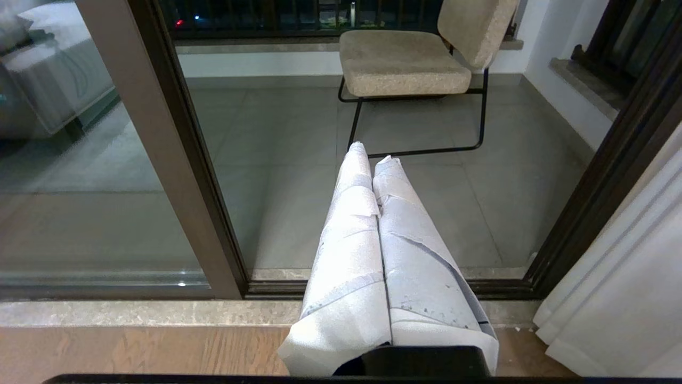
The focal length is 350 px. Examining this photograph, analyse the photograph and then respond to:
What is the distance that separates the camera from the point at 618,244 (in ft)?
2.244

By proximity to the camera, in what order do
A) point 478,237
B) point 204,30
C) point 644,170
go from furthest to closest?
point 204,30
point 478,237
point 644,170

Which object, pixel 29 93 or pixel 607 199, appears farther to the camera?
pixel 29 93

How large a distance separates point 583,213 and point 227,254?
91.6 centimetres

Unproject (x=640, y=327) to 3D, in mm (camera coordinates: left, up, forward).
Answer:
(-607, -257, 690)

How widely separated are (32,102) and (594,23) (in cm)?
254.7

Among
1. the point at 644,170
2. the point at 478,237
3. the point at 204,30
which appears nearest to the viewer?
the point at 644,170

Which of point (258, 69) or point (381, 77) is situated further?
point (258, 69)

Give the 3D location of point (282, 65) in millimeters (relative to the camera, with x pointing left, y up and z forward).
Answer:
(368, 850, 2177)

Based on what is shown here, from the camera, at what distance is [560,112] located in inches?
69.71

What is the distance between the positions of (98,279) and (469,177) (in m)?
1.447

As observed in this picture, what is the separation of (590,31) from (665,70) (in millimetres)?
1365

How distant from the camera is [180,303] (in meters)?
1.063

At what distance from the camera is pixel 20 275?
1.095 meters

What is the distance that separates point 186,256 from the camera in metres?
1.230

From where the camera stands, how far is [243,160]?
5.469 ft

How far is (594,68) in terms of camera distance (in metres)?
1.601

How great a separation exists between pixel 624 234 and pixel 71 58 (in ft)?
7.261

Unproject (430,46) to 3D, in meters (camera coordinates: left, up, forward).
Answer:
(-0.437, 0.746, 1.666)

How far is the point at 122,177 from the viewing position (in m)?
1.529

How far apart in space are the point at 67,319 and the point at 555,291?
1.393 metres

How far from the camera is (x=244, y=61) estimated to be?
7.060ft
